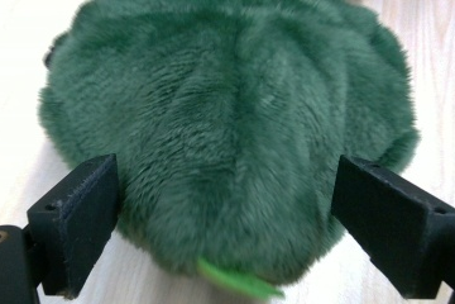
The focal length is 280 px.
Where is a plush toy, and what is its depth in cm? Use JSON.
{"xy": [231, 127], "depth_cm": 8.6}
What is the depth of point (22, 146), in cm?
15.2
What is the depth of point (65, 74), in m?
0.103
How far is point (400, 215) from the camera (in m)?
0.068
